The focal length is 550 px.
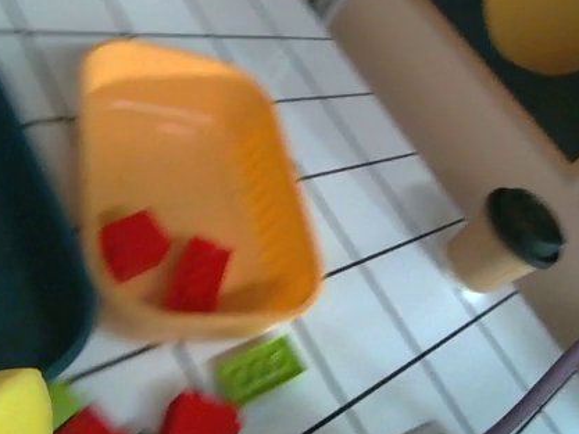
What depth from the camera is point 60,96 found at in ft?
1.494

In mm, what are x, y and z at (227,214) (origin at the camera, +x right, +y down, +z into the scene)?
(-52, -3, 465)

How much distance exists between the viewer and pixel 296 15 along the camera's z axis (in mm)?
722

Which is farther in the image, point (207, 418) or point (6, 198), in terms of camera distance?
point (6, 198)

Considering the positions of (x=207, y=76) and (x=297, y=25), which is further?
(x=297, y=25)

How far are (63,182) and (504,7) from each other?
0.524m

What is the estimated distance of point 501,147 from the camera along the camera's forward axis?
66.0 cm

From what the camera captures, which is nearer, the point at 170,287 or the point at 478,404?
the point at 170,287

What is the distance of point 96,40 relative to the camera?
1.683 ft

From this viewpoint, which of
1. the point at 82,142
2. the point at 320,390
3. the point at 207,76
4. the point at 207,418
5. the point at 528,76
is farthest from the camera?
the point at 528,76

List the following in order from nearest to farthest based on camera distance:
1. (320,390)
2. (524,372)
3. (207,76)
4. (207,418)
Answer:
1. (207,418)
2. (320,390)
3. (207,76)
4. (524,372)

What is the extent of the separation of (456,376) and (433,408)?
0.047 m

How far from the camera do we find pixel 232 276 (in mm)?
432

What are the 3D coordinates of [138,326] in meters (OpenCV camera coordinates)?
(-0.090, 0.065, 0.332)

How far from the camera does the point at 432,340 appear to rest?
19.75 inches

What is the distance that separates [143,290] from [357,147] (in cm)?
31.7

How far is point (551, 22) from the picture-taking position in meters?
0.593

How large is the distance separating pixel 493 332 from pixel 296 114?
306 millimetres

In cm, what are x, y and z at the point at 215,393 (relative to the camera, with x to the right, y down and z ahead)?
(-4.9, 11.9, 37.6)

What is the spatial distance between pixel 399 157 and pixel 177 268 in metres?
0.343

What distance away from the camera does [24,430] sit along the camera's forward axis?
9.0cm

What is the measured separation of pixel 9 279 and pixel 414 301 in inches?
13.50

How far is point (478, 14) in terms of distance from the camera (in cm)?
65.2
